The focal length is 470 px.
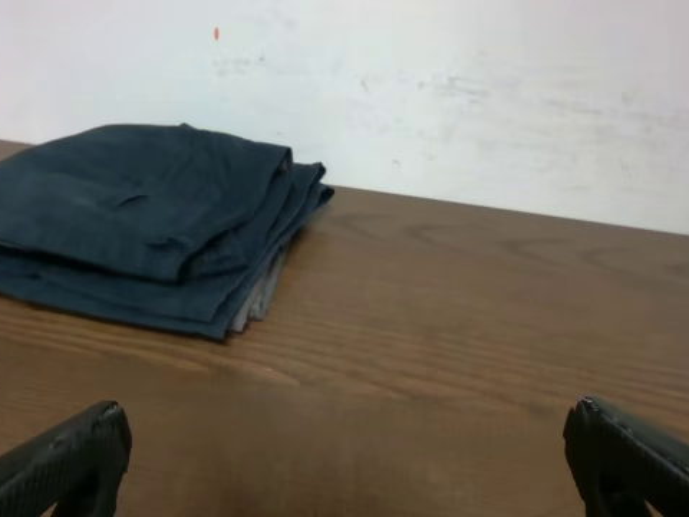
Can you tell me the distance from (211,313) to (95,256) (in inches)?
3.79

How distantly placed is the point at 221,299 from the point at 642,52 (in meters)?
0.510

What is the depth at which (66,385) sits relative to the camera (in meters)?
0.293

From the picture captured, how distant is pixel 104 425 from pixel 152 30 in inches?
21.82

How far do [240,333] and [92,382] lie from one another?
102 mm

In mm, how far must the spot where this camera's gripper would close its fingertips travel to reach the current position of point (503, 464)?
229

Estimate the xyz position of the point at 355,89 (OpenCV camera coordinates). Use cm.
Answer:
(1.3, -19.7, 54.3)

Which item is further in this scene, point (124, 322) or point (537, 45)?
point (537, 45)

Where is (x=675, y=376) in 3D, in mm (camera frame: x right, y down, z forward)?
(266, 95, 368)

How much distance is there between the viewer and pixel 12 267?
0.348 m

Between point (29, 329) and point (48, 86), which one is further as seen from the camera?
point (48, 86)

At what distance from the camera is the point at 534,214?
1.984ft

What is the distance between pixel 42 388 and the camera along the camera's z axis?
28.9cm

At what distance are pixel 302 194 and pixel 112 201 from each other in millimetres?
171

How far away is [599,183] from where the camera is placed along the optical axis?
0.579 metres

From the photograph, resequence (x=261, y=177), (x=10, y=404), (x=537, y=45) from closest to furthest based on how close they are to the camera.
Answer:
1. (x=10, y=404)
2. (x=261, y=177)
3. (x=537, y=45)

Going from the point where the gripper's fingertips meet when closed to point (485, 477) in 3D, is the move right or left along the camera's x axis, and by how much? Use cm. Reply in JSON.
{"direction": "right", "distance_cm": 8.4}

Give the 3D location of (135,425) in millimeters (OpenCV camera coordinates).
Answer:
(-123, 99, 275)

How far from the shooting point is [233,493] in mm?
247

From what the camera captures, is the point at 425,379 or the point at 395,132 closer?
the point at 425,379

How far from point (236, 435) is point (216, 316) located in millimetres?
93

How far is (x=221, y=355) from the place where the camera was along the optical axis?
0.332 metres

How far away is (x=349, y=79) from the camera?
537 millimetres

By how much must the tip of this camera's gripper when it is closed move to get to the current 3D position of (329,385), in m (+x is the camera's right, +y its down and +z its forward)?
(-0.010, 0.053, 0.225)

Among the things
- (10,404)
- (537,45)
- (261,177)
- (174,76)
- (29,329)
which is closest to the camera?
(10,404)

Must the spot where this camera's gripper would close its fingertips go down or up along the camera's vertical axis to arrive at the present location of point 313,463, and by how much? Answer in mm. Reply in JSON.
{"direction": "down", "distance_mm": 84}

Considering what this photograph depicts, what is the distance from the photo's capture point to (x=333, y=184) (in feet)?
1.998
